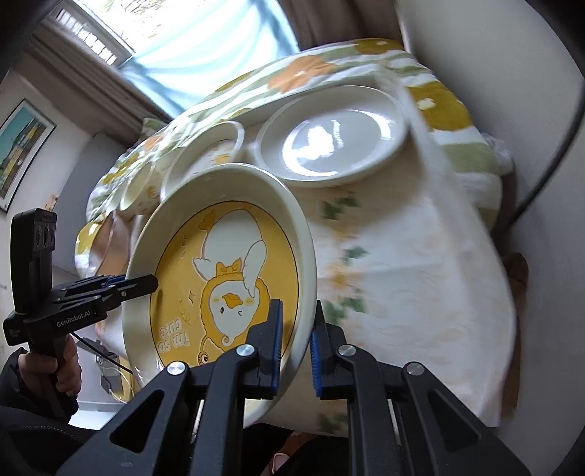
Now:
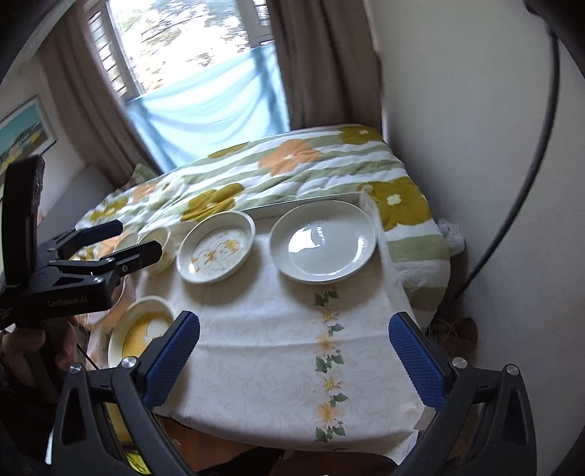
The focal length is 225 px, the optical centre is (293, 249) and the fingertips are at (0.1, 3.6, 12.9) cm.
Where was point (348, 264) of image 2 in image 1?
[369, 155]
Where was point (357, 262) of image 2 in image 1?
[381, 151]
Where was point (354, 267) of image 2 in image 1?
[378, 157]
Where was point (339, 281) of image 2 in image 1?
[356, 180]
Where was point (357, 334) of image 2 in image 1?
[390, 262]
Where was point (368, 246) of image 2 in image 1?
[395, 131]
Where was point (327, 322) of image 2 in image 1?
[342, 243]
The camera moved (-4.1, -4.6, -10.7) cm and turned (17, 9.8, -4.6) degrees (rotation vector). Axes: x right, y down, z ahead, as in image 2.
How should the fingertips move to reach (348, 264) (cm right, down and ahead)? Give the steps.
In image 1: (369, 155)
Lens distortion: too large to triangulate
Estimated depth ≈ 35.2 cm
Right of the camera ≈ 8.8 cm
Down from the camera ≈ 2.3 cm
Offset = (right, down, depth) - fingertips = (8.8, 2.3, 35.2) - (0.1, 3.6, 12.9) = (8.7, -1.3, 22.3) cm
Between the fingers? no
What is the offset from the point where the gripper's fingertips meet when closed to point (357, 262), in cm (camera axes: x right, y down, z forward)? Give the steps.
In image 1: (381, 151)
Lens distortion: too large to triangulate
Estimated depth ≈ 34.3 cm
Right of the camera ≈ 9.9 cm
Down from the camera ≈ 1.9 cm
Offset = (right, down, depth) - fingertips = (9.9, 1.9, 34.3) - (0.1, 3.6, 12.9) = (9.8, -1.7, 21.4) cm
Between the fingers? no
